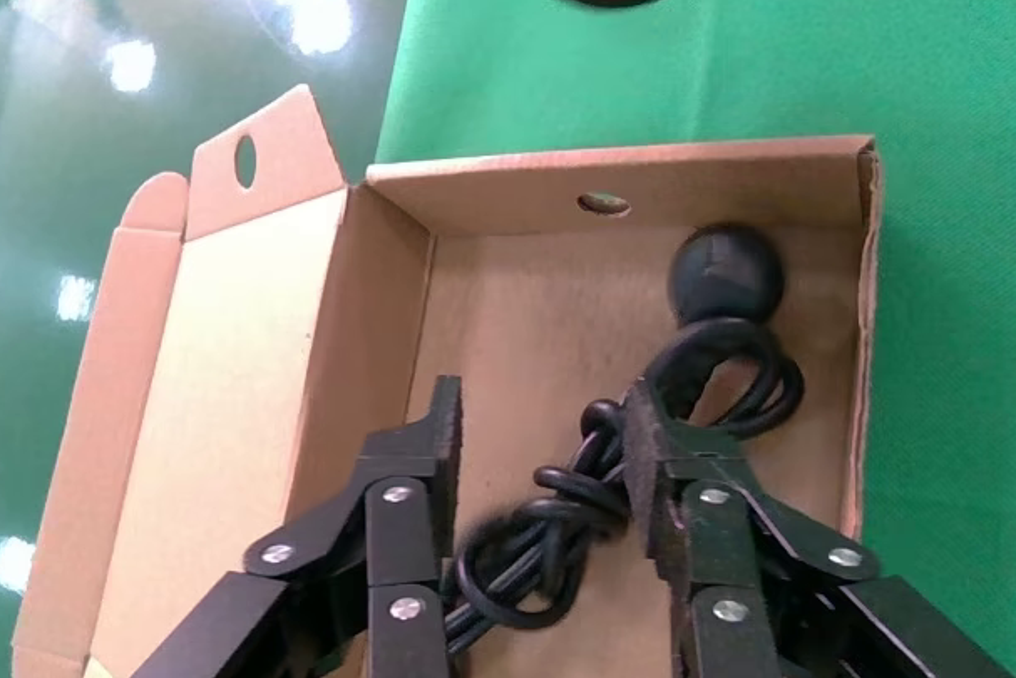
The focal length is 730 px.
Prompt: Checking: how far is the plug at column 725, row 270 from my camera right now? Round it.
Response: 24 centimetres.

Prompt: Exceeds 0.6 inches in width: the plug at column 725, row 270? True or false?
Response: True.

